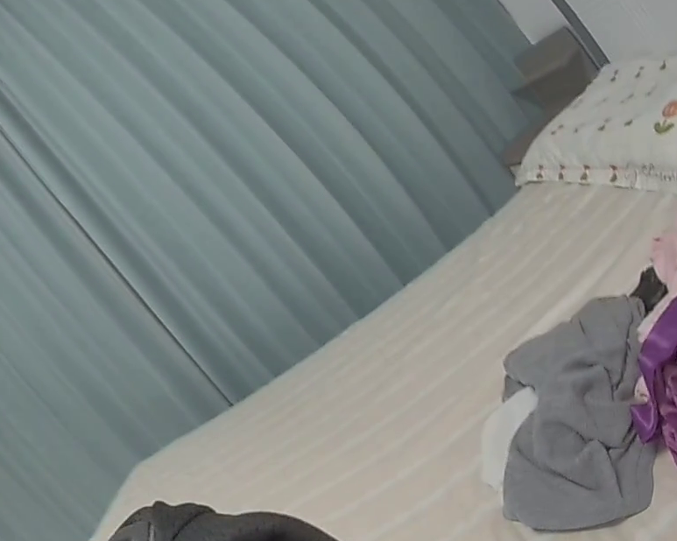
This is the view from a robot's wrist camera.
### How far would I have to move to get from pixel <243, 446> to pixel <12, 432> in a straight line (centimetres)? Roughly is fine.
roughly 141 cm

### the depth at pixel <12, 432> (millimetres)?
roughly 1634 mm

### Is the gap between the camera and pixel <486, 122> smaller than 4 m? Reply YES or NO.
YES

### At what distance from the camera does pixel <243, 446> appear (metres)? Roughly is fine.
roughly 1.04 m

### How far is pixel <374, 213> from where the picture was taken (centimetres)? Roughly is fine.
roughly 162 cm

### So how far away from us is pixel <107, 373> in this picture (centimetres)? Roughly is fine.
roughly 162 cm

